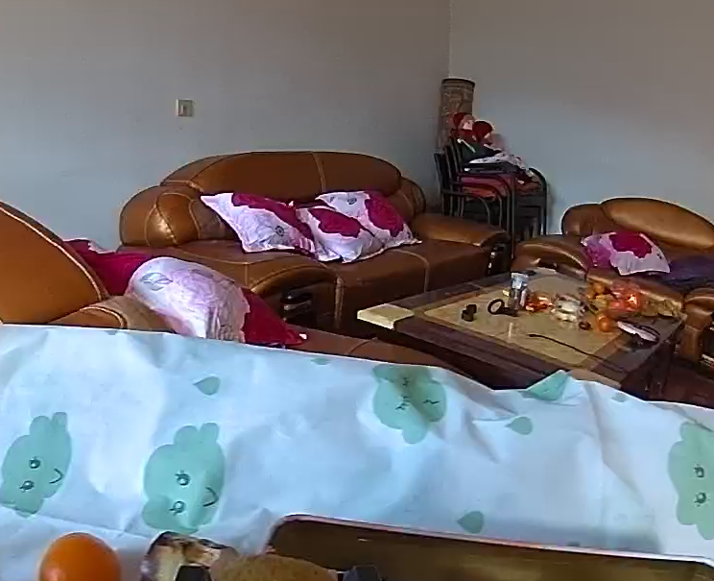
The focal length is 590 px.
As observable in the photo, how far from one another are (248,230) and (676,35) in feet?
11.362

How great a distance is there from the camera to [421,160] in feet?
14.770

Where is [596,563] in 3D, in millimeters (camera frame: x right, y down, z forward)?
(103, 105, 211)

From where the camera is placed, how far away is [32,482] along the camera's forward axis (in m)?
0.277

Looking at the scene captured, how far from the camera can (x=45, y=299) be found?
107.7cm

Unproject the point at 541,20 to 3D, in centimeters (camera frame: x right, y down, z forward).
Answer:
(146.7, -216.2, 412.8)

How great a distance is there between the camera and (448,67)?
4.628 m

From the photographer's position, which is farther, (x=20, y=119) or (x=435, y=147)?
(x=435, y=147)

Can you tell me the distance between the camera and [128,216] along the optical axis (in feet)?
8.486

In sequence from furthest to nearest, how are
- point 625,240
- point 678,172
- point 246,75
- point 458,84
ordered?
point 458,84 > point 678,172 > point 625,240 > point 246,75

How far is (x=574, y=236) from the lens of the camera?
376.8 cm

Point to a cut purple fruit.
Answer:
[168,562]

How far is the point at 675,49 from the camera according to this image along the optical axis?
3.599m

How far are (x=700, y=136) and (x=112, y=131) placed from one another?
3.714 meters

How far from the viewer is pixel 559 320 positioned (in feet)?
6.190

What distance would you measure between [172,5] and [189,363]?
2858 millimetres

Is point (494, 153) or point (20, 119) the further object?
point (494, 153)

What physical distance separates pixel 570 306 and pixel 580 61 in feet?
9.449
